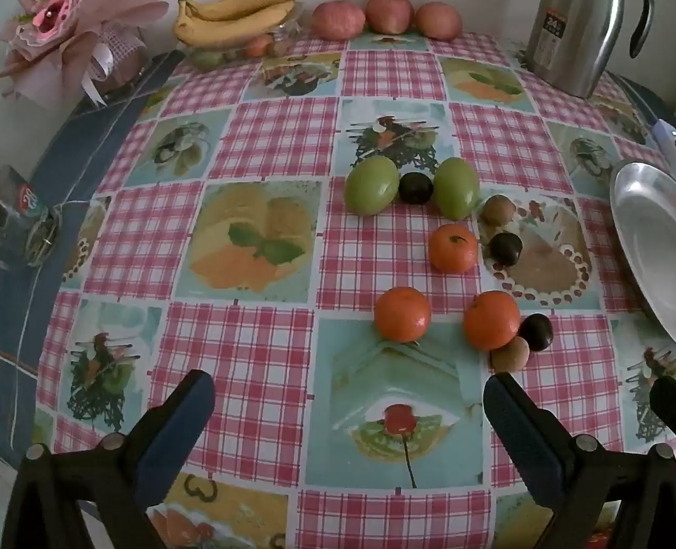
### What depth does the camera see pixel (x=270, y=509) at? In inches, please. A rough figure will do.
About 7 in.

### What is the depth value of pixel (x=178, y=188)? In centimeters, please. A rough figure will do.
It's about 30 cm away.

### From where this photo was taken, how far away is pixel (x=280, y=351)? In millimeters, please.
I'd say 220 mm.

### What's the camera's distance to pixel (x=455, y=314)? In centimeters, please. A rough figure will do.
About 22 cm.

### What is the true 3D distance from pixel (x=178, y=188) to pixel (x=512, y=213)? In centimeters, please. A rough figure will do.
Best guess: 31 cm.

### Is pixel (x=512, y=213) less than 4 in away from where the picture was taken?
no

